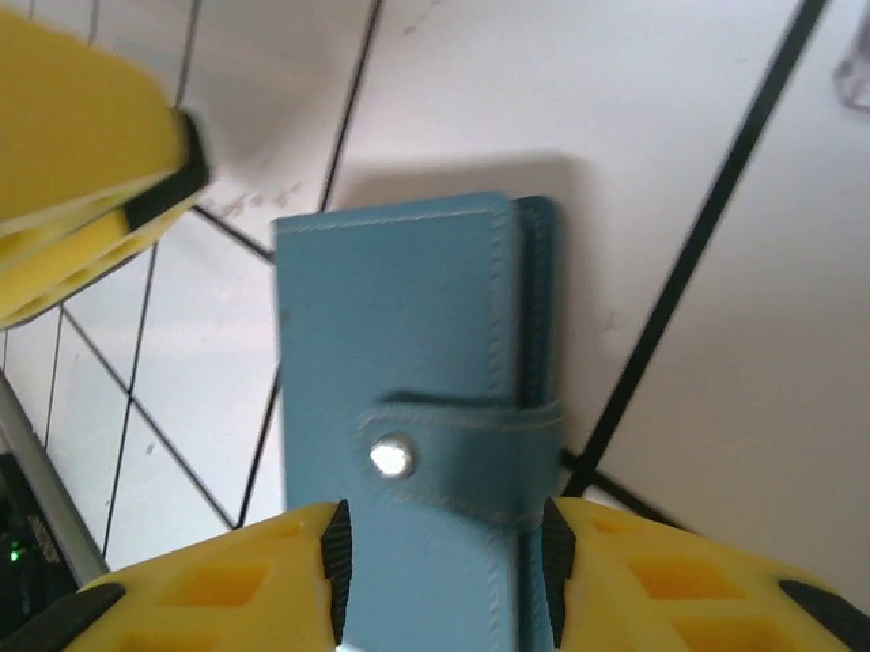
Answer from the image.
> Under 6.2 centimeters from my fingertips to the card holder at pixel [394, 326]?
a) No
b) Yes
b) Yes
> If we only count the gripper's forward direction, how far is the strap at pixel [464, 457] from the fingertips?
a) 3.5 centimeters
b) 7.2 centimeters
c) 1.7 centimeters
c) 1.7 centimeters
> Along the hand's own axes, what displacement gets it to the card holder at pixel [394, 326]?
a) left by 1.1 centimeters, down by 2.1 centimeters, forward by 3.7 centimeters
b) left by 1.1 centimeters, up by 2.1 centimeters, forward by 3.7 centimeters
b) left by 1.1 centimeters, up by 2.1 centimeters, forward by 3.7 centimeters
